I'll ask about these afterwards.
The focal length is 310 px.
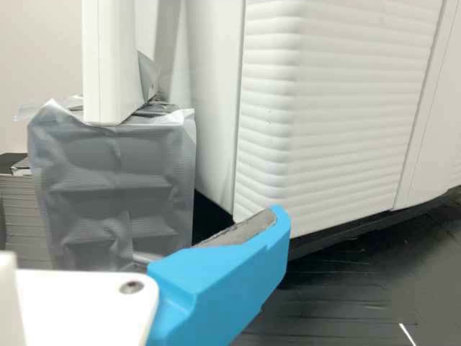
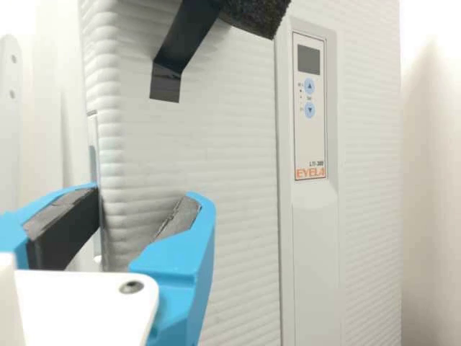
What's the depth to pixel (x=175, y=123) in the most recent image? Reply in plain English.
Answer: That's 16.7 centimeters.
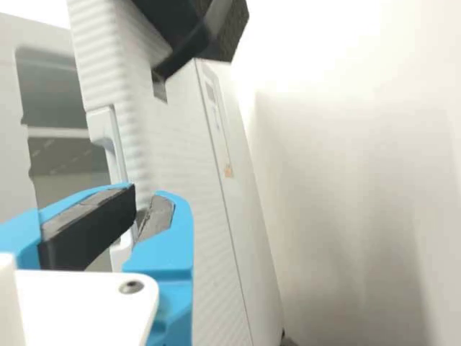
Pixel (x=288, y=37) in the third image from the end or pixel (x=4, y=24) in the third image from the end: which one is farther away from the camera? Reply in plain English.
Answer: I'd go with pixel (x=4, y=24) in the third image from the end.
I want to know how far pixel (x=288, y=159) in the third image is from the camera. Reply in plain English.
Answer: Maybe 46.5 centimeters.
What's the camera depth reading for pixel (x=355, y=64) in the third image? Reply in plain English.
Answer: About 40.1 centimeters.
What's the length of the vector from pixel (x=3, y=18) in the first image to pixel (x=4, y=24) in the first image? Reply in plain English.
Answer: Close to 0.9 centimeters.
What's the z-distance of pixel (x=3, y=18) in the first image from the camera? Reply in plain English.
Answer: 45.8 centimeters or so.
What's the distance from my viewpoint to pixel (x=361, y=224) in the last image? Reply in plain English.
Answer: 40.9 centimeters from the camera.
